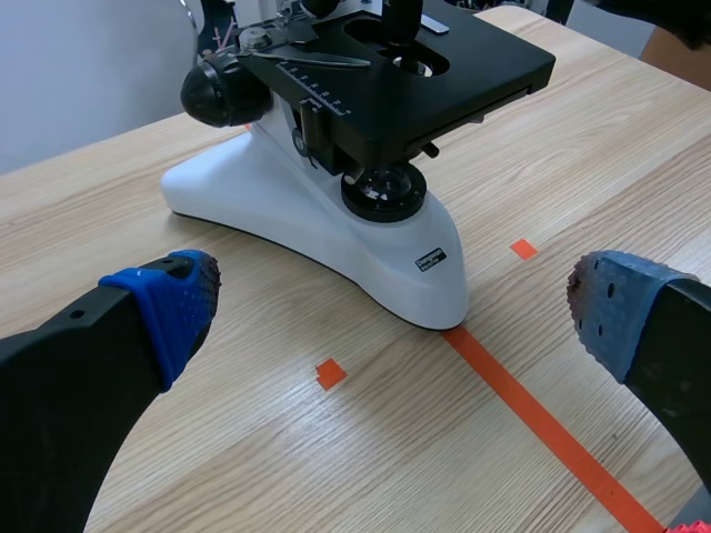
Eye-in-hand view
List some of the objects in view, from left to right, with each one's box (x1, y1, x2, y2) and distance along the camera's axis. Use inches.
- white and black microscope: [162, 0, 554, 330], 8.8 in
- orange tape: [317, 359, 347, 391], 12.9 in
- orange tape: [442, 326, 665, 533], 11.2 in
- orange tape: [510, 239, 538, 260], 16.1 in

